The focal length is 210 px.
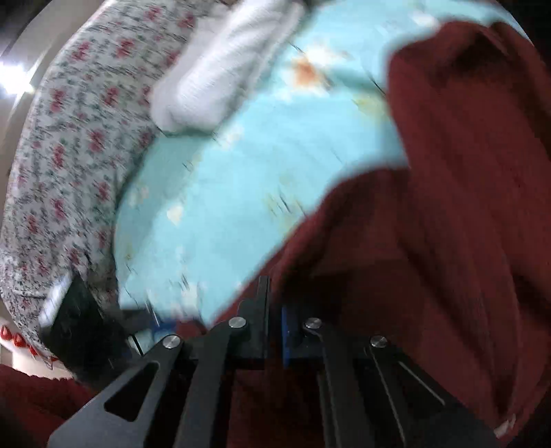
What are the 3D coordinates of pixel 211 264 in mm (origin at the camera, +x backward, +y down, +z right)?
(-216, 39, -66)

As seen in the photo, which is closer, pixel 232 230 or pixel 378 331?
pixel 378 331

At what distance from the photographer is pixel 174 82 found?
35.1cm

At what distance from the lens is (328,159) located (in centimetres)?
17.1

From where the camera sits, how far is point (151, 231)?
0.343 metres

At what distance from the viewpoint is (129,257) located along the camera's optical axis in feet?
1.207

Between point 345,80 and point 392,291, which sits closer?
point 392,291

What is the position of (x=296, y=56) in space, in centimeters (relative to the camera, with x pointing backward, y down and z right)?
(-23.0, -24.6, 3.4)

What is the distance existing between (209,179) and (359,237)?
0.660 feet

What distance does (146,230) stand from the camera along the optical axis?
14.07 inches

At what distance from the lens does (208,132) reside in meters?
0.277

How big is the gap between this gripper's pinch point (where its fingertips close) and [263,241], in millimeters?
63

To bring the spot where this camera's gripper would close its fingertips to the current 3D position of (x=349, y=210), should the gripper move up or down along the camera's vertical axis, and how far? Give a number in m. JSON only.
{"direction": "up", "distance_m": 0.047}

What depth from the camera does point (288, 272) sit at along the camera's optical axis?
12.2cm

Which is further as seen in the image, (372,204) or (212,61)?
(212,61)

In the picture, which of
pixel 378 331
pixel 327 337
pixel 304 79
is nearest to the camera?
pixel 327 337

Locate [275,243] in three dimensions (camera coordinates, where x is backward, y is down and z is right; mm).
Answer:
(-178, 13, 2)

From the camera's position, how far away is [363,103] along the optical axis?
160 mm

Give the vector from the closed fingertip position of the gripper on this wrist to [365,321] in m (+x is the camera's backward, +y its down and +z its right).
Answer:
(0.023, 0.018, 0.053)

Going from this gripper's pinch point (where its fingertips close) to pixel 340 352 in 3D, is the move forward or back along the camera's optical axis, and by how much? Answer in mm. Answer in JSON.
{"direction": "back", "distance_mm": 68}

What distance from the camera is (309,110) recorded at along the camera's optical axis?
7.96 inches

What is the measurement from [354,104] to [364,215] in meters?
0.120

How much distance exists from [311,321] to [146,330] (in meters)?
0.218

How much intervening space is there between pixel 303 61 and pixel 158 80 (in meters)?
0.360

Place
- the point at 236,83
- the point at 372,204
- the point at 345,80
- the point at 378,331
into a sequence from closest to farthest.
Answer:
the point at 378,331, the point at 372,204, the point at 345,80, the point at 236,83

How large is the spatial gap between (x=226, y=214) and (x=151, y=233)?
0.207 meters

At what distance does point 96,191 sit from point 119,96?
211mm
